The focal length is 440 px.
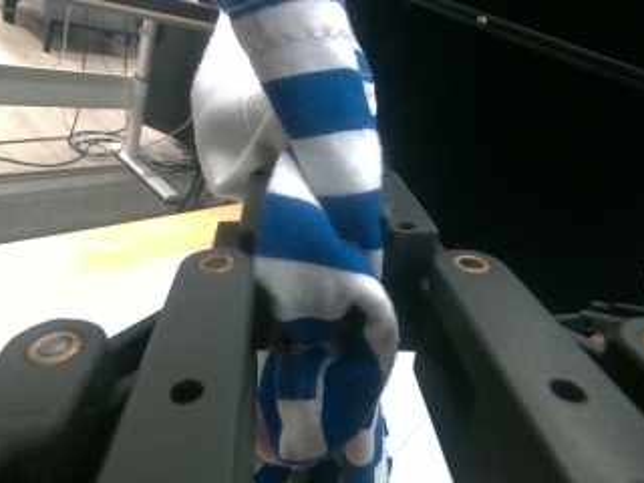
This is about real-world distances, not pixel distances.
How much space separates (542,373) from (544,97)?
1.253 m

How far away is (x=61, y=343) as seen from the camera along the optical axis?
0.195 ft

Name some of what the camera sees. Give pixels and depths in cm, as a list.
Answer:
- bunched striped cloth (320, 232): 7.9 cm

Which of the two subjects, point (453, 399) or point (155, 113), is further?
point (155, 113)

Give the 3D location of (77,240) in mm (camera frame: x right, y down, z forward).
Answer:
(-278, -1, 475)

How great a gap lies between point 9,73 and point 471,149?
154.6 centimetres

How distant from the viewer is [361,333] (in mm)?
83

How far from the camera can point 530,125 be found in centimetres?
115.6

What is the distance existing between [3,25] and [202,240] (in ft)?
11.825

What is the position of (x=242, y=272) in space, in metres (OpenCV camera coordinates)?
(-0.014, 0.006, 0.077)

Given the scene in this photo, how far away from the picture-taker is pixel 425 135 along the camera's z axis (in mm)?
1328

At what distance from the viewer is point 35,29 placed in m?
3.197

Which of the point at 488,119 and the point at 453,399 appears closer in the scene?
the point at 453,399

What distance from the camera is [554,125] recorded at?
1124 mm

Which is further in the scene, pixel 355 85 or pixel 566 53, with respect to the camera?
pixel 566 53

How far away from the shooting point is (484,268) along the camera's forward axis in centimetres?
8.2

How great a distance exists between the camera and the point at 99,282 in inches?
16.03

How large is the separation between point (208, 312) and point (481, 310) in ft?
0.139
